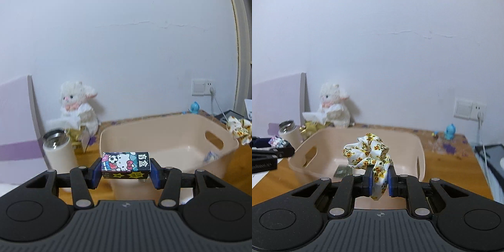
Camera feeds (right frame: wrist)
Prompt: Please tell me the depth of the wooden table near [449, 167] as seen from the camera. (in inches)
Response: 16.6

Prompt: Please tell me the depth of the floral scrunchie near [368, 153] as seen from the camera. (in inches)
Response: 5.8

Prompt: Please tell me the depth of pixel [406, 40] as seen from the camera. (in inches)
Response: 21.1

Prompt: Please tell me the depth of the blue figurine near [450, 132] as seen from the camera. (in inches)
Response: 22.3

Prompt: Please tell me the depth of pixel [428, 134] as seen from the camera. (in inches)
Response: 24.9

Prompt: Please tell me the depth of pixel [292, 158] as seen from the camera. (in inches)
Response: 11.3

